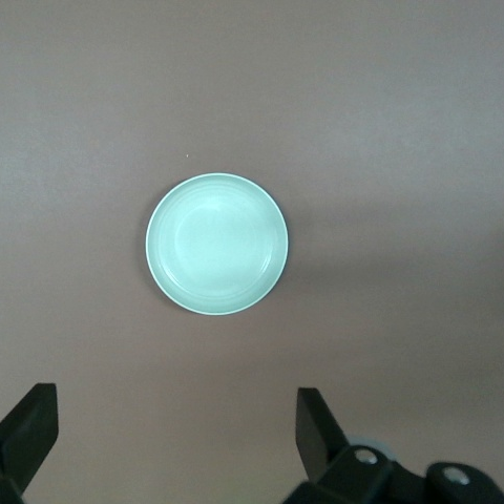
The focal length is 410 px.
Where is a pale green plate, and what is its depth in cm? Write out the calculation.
Position in the image: (216, 236)
Edges: (146, 244), (287, 244)
Size in the image = 287 - 146 = 141 px
Physical size ≈ 18.0 cm
Depth = focal length * physical size / size in the image = 410 * 18.0 / 141 = 52.3 cm
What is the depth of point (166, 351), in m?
0.56
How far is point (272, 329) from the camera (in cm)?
55.4
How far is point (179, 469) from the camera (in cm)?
58.3
